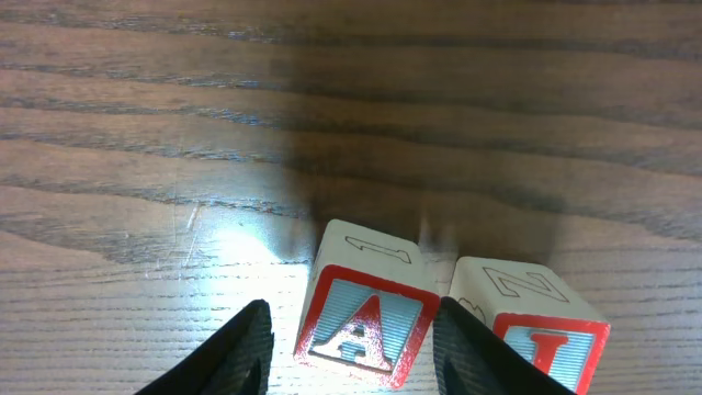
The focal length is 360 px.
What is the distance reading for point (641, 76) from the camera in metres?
0.100

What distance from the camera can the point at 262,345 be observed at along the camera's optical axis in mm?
91

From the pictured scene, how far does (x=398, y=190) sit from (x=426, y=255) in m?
0.024

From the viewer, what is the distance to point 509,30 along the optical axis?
9.6cm

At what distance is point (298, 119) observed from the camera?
10.2 cm

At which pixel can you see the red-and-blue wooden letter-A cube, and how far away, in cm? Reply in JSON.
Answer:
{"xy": [357, 328], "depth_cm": 8.6}

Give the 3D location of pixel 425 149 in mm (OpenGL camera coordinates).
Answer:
(23, 14, -105)

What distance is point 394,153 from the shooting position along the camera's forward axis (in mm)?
105

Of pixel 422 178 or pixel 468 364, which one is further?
pixel 422 178

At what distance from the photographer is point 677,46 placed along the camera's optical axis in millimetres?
97

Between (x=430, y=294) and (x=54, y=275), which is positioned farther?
(x=54, y=275)

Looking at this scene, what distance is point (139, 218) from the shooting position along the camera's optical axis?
110 mm

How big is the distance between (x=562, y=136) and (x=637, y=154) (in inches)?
0.96

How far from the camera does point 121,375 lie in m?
0.127

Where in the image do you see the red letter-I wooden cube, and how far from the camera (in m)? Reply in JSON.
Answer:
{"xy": [544, 340], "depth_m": 0.086}

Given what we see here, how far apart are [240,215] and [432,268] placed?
0.063 metres

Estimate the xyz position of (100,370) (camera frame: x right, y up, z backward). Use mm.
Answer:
(-89, -62, -126)

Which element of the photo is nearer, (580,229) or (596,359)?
(596,359)
